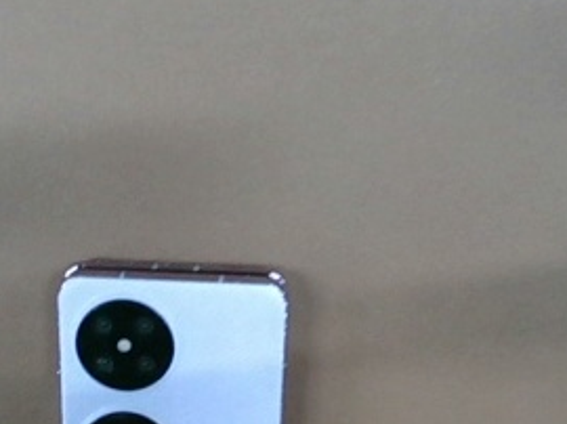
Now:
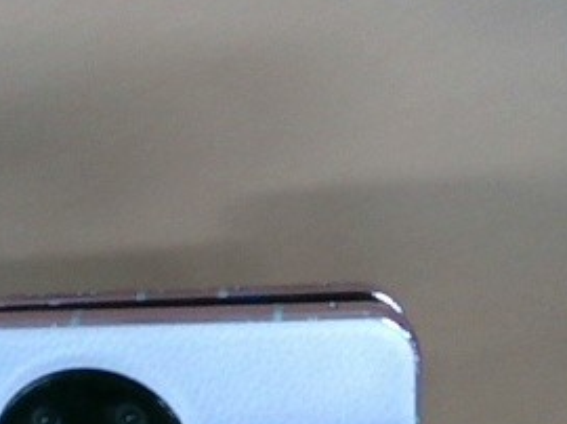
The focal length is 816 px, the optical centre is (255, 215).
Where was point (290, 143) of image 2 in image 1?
out of view
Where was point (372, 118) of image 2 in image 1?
out of view
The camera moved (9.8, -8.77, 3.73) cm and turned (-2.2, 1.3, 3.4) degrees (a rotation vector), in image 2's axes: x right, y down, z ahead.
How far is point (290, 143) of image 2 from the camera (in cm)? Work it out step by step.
Same point in image 1: out of view, so can't triangulate
Depth by eye ~ 19.6 cm
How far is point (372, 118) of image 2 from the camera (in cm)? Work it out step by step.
Same point in image 1: out of view, so can't triangulate
Depth by eye ~ 19.4 cm
